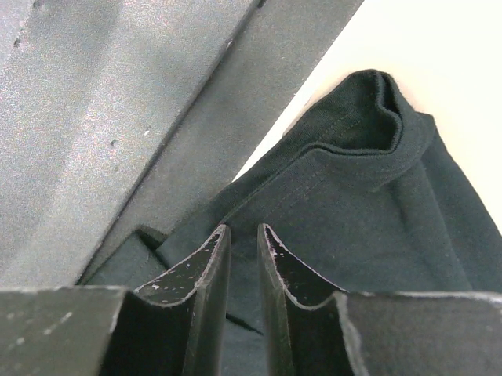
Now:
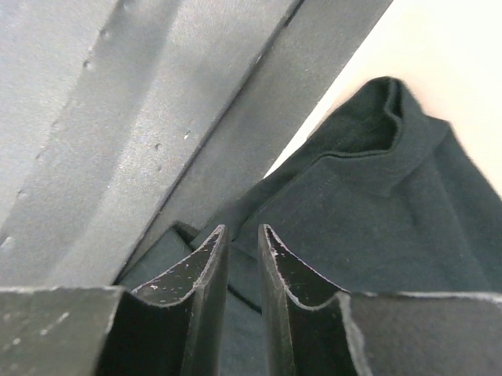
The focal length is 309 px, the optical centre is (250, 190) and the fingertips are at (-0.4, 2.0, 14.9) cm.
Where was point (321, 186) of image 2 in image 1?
[309, 178]
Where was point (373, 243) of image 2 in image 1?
[359, 238]
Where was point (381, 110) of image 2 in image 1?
[371, 105]
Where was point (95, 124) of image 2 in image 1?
[34, 117]
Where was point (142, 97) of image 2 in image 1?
[92, 86]
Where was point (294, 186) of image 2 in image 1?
[279, 179]
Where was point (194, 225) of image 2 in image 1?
[159, 229]
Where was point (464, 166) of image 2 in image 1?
[447, 164]
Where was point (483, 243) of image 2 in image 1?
[461, 241]
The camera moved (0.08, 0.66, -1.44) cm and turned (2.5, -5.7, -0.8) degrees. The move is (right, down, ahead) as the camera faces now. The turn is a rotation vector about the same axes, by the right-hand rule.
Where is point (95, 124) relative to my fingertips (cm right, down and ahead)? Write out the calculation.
Same point in image 1: (34, 117)
Lens distortion: small
Without the rotation = (34, 117) rotated by (-2.5, 5.7, 0.8) degrees = (79, 132)
Disparity in x = 79 − 95 = -16 px
Pixels from centre = 79 − 250 = -171 px
Depth = (focal length × move right − pixels from centre × move ahead) / disparity = (309 × 0.08 − (-171) × (-1.44)) / (-16) = (24.72 − 246.24) / (-16) = -221.52 / (-16) = 13.8 cm
Right of the camera = (x − centre x) × depth / focal length = (95 − 250) × 13.8 / 309 = -6.9 cm
Down from the camera = (y − centre y) × depth / focal length = (124 − 190) × 13.8 / 309 = -2.9 cm
From the fingertips = (right, down, depth) − fingertips = (-6.9, -2.9, 13.8) − (-0.4, 2.0, 14.9) = (-6.5, -4.9, -1.1) cm
Would closing now pinch that exact spot? no
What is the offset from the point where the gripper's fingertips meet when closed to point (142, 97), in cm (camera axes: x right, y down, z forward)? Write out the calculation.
Same point in image 1: (92, 86)
Lens distortion: small
Without the rotation = (92, 86) rotated by (-2.5, 5.7, 0.8) degrees = (132, 103)
Disparity in x = 132 − 142 = -10 px
Pixels from centre = 132 − 250 = -118 px
Depth = (focal length × move right − pixels from centre × move ahead) / disparity = (309 × 0.08 − (-118) × (-1.44)) / (-10) = (24.72 − 169.92) / (-10) = -145.2 / (-10) = 14.5 cm
Right of the camera = (x − centre x) × depth / focal length = (142 − 250) × 14.5 / 309 = -5.1 cm
Down from the camera = (y − centre y) × depth / focal length = (97 − 190) × 14.5 / 309 = -4.4 cm
From the fingertips = (right, down, depth) − fingertips = (-5.1, -4.4, 14.5) − (-0.4, 2.0, 14.9) = (-4.7, -6.4, -0.4) cm
Would closing now pinch that exact spot? no
